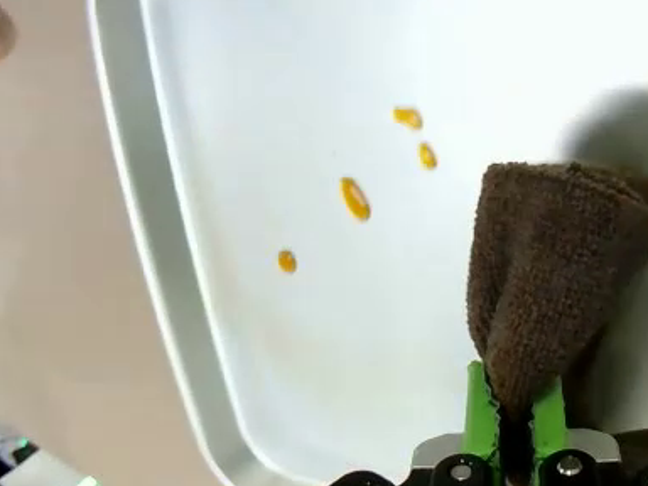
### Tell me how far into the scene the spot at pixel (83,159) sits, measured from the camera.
~385 mm.

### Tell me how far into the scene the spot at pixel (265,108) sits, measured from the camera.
~284 mm.

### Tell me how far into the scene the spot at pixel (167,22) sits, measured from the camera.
~300 mm.

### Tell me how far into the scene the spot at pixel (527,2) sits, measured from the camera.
~199 mm.

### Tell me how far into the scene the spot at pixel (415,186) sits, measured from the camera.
~254 mm.

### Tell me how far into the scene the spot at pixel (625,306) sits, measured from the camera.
~218 mm.

